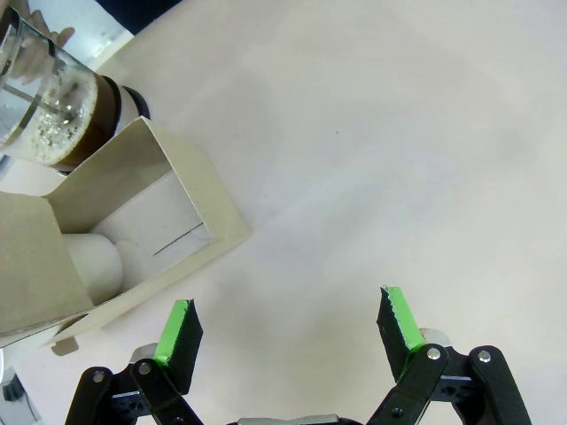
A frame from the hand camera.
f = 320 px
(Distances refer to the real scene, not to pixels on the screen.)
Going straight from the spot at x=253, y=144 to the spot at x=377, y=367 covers 20.4 centimeters.
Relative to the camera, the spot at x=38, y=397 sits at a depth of 26.9 centimeters.
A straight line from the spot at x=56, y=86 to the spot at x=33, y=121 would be 2.7 centimeters long.
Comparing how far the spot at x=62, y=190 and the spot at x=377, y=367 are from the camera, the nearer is the spot at x=62, y=190.
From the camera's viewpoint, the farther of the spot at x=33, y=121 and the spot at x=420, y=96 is the spot at x=420, y=96.
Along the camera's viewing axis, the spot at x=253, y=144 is 25.3 centimeters out.
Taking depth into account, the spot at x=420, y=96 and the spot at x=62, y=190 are 27.8 centimeters apart.
